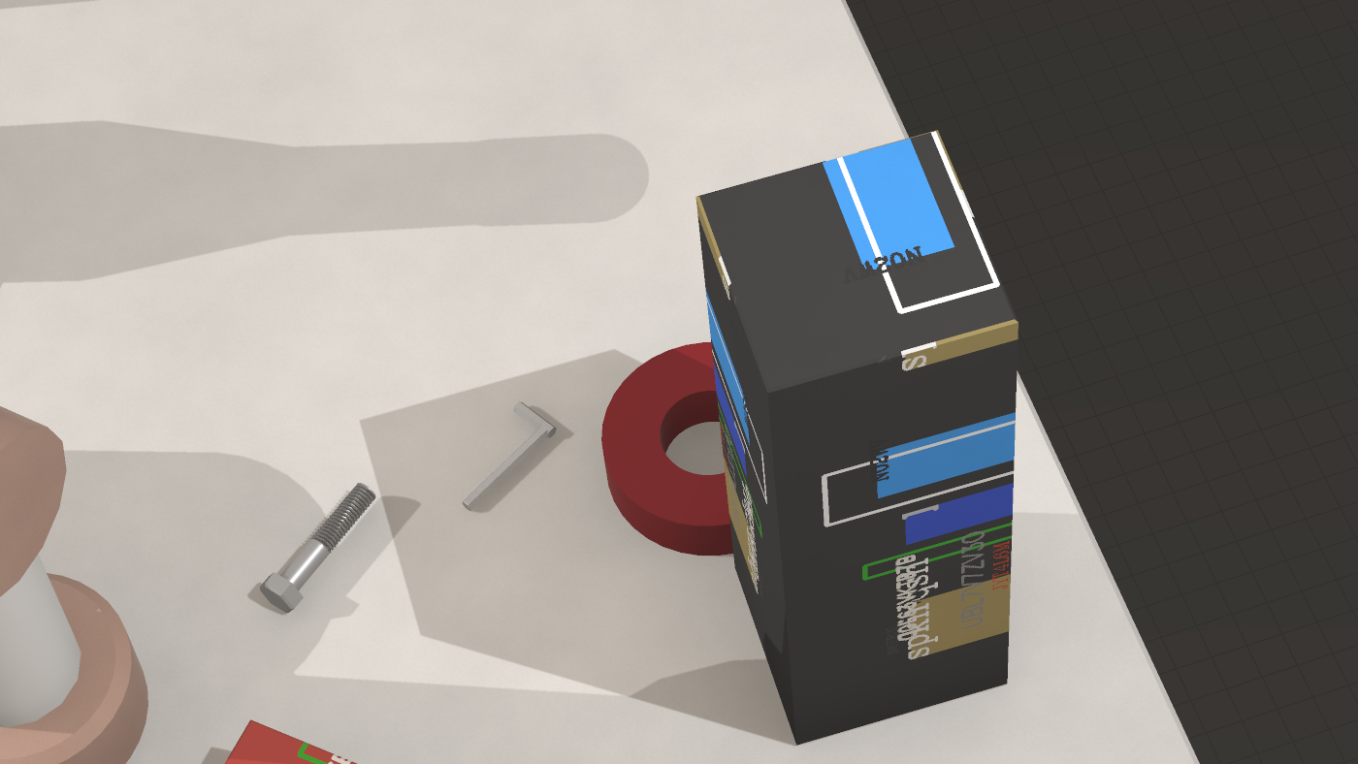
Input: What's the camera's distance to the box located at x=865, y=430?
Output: 93.3 centimeters.
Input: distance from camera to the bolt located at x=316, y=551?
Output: 111.4 centimeters.
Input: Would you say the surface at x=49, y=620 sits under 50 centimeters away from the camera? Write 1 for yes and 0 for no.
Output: 0
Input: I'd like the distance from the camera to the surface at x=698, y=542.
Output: 110.8 centimeters.
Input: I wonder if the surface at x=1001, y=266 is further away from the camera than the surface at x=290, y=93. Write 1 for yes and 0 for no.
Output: 1
